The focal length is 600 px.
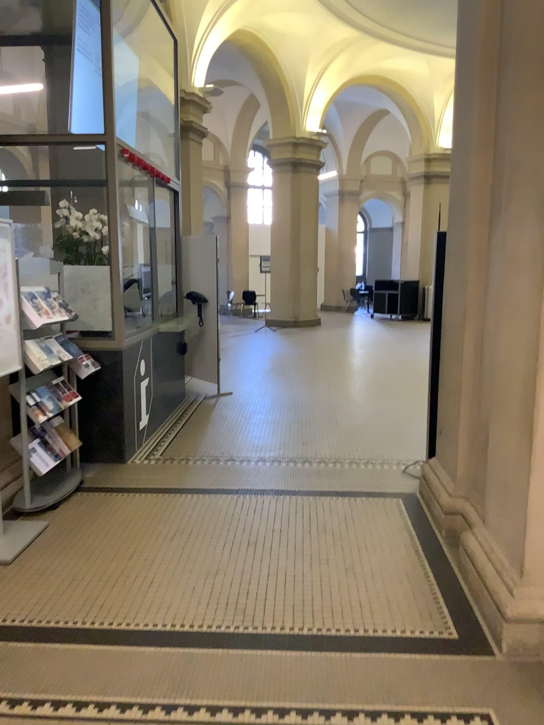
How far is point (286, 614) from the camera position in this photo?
2715 mm

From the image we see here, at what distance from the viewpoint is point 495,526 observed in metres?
2.70

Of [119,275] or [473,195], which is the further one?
[119,275]

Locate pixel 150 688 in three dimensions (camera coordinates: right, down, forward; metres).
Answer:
(-0.45, 1.25, 2.23)

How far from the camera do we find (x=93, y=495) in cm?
409

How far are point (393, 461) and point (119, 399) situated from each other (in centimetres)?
223

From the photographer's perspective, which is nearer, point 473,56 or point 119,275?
point 473,56

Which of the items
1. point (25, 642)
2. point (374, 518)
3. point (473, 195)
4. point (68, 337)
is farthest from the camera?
point (68, 337)

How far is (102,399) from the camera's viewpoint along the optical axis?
15.4 feet

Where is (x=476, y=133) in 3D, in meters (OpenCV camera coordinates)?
(1.09, -1.18, 3.17)

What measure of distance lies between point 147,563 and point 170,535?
353 millimetres

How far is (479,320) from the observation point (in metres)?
2.97

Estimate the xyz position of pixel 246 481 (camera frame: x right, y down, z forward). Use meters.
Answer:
(-0.18, 0.93, 4.38)

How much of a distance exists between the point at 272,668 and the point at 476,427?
1.50 m

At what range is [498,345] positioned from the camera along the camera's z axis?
2707 mm

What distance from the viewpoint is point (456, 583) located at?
116 inches

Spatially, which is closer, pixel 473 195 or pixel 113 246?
pixel 473 195

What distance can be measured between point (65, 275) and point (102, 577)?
2526 mm

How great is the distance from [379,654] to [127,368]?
300 centimetres

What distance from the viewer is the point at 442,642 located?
2.50 meters

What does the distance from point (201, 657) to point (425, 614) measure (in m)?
1.02

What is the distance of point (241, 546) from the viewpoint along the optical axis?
3375 mm

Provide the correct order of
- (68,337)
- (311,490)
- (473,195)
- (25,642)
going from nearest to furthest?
1. (25,642)
2. (473,195)
3. (311,490)
4. (68,337)
